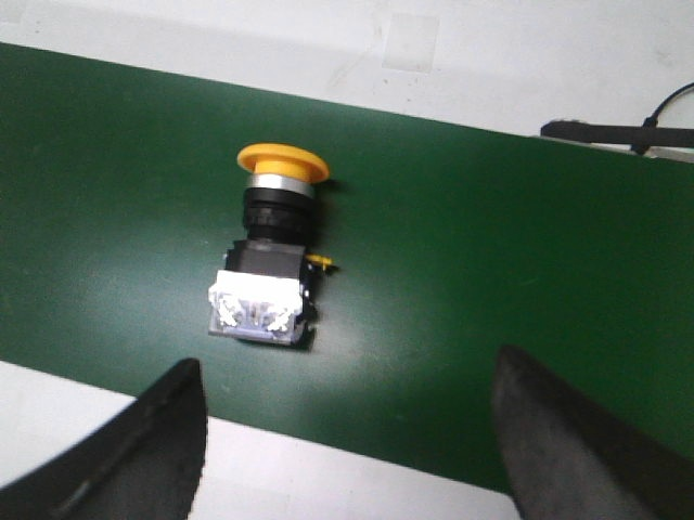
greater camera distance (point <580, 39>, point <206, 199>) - Point <580, 39>.
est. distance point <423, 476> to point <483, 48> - 25.2 centimetres.
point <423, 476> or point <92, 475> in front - Point <92, 475>.
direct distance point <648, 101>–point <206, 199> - 25.9 centimetres.
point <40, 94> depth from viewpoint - 26.3 centimetres.
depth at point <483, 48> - 33.3 centimetres.
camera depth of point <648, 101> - 31.5 centimetres.
